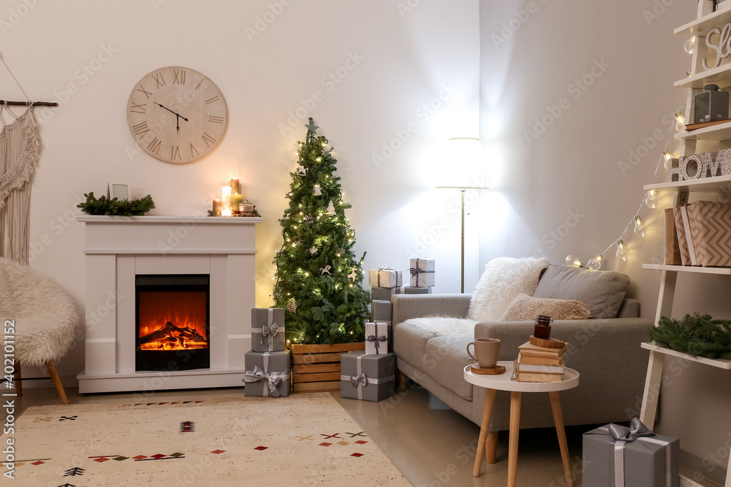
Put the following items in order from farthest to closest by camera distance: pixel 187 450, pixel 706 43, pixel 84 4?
pixel 84 4
pixel 187 450
pixel 706 43

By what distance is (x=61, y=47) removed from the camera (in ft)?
13.3

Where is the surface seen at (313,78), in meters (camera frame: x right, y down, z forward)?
(-0.40, -1.28, 4.47)

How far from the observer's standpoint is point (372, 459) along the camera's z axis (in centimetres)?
257

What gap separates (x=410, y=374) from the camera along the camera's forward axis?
11.5 feet

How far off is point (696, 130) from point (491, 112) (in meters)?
2.50

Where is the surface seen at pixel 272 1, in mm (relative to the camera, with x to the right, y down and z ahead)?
(-707, -1836, 4401)

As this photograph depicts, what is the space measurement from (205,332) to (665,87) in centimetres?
314

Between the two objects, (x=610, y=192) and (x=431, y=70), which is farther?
(x=431, y=70)

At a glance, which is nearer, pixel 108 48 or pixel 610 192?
pixel 610 192

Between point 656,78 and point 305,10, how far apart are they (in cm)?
271

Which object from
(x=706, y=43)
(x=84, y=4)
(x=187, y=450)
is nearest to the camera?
(x=706, y=43)

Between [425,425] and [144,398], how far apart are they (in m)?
1.83

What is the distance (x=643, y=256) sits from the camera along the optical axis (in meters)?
2.82

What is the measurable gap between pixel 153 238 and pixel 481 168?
2.44m

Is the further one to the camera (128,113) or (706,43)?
(128,113)

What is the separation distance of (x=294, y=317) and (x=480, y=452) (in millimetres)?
1892

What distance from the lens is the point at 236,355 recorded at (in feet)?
13.1

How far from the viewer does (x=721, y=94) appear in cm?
213

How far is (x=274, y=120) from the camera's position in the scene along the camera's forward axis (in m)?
4.39

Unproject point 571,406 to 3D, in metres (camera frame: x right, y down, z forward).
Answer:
(0.91, 0.72, 2.56)

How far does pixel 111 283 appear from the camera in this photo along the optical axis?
3.83 metres

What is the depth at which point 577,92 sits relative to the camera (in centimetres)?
340
